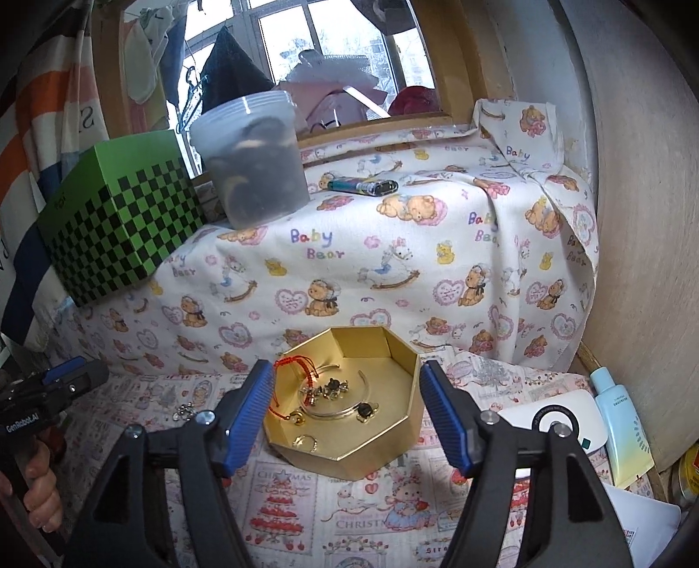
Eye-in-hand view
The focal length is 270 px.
Looking through the camera, the surface at (212,277) is about 0.210 meters away.
The camera sees the surface at (477,303) at a depth of 0.219 meters.
The camera is separated from the gold octagonal box seen at (349,406) by 0.199 meters.
Of the surface at (266,283) and the surface at (442,460), the camera is closer to the surface at (442,460).
The surface at (178,241) is at a depth of 0.235 meters.
Of the two, the surface at (440,476) and the surface at (520,102), the farther is the surface at (520,102).
